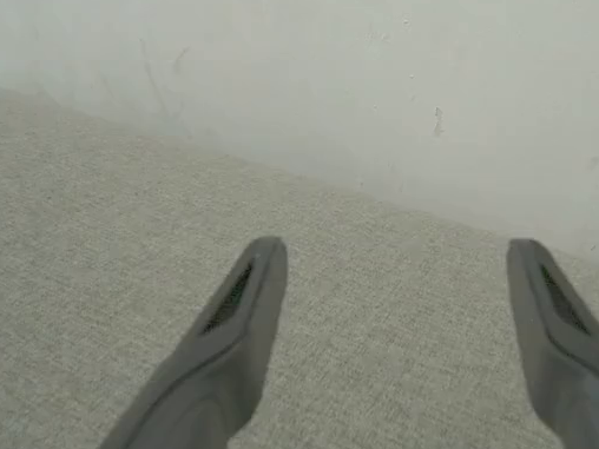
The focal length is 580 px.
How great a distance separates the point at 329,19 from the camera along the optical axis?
15.59 inches

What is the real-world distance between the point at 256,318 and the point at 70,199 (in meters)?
0.21

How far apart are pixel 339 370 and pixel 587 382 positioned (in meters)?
0.12

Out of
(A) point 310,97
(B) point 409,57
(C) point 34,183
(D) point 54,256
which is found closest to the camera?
(D) point 54,256

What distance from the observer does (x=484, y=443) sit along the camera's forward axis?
15.9 cm

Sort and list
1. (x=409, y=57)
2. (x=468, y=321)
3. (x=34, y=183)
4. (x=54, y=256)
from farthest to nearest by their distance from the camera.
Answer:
(x=409, y=57)
(x=34, y=183)
(x=54, y=256)
(x=468, y=321)

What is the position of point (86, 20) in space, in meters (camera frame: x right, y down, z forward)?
(-0.185, -0.180, 0.533)

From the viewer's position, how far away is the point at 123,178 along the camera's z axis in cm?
30.3

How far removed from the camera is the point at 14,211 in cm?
26.6

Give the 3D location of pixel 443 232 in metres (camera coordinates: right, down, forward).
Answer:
(0.069, 0.004, 0.275)

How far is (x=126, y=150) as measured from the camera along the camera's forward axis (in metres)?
0.34

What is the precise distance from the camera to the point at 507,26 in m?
0.33

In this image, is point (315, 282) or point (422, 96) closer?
point (315, 282)

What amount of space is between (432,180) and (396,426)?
27.2 cm

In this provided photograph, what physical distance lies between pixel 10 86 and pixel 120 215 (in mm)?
463

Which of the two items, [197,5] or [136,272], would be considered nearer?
[136,272]

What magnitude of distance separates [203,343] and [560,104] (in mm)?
313

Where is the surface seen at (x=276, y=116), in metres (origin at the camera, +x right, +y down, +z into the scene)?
(-0.018, -0.086, 0.467)

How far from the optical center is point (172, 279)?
226mm

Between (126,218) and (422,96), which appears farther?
(422,96)

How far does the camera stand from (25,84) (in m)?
0.63

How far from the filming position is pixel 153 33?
1.633ft

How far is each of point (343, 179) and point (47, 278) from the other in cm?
27.2
